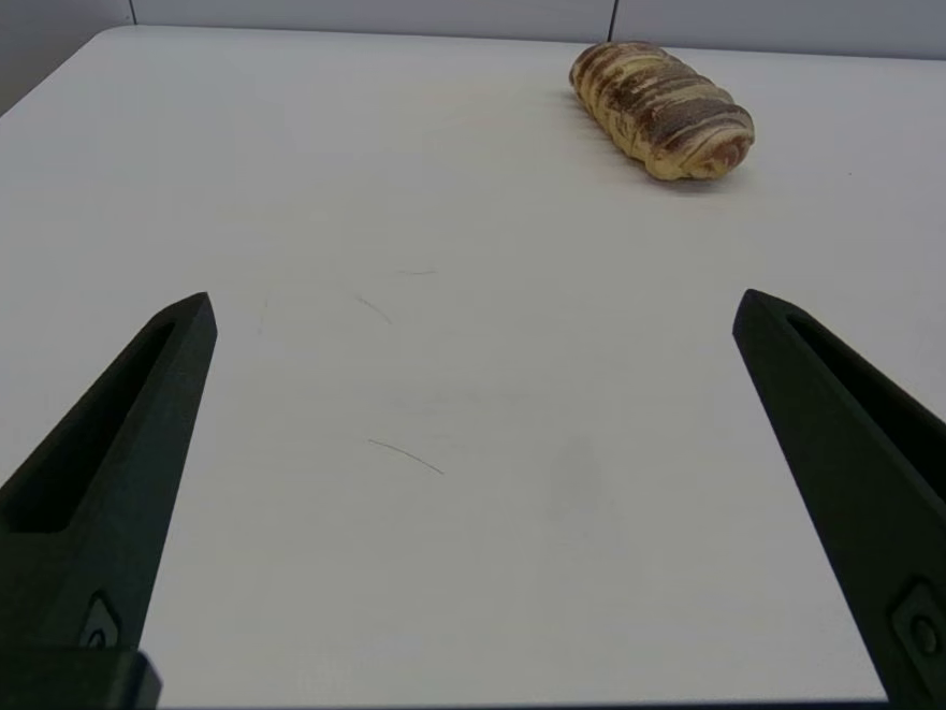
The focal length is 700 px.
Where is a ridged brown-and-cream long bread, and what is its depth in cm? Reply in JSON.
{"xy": [672, 119], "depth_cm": 39.2}
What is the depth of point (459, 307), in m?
0.314
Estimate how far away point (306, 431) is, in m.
0.256
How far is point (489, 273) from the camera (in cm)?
33.4
